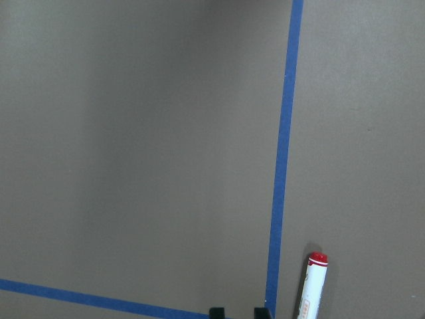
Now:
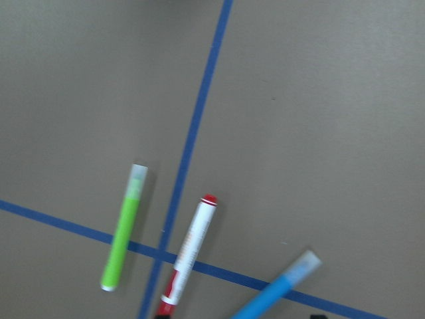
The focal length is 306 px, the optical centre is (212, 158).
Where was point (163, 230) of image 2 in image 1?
[265, 301]
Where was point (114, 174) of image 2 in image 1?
[194, 242]
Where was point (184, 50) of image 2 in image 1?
[253, 84]
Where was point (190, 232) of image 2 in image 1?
[304, 301]
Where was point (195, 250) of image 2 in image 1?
out of view
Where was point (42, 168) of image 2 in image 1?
[102, 246]
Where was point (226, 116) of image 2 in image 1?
[318, 156]
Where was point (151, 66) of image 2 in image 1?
[217, 107]
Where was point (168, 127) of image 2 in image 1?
[250, 178]
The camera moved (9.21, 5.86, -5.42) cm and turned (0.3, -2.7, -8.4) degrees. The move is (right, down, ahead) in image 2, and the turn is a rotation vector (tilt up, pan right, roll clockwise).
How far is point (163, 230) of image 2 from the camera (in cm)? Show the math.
In image 1: (265, 301)
Lens distortion: small
With the camera's turn undone = (265, 301) rotated by (-0.3, 2.7, 8.4) degrees = (258, 311)
Disparity in x = 258 - 163 = 95 px
Pixels from centre = 258 - 212 = 46 px
Depth = (focal length × move right - pixels from centre × move ahead) / disparity = (306 × 9.21 - 46 × (-5.42)) / 95 = (2818.26 - (-249.32)) / 95 = 3067.58 / 95 = 32.3 cm
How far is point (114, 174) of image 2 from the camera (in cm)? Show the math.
In image 1: (194, 242)
Lens distortion: small
With the camera's turn undone = (194, 242) rotated by (-0.3, 2.7, 8.4) degrees = (196, 241)
Disparity in x = 196 - 114 = 82 px
Pixels from centre = 196 - 212 = -16 px
Depth = (focal length × move right - pixels from centre × move ahead) / disparity = (306 × 9.21 - (-16) × (-5.42)) / 82 = (2818.26 - 86.72) / 82 = 2731.54 / 82 = 33.3 cm
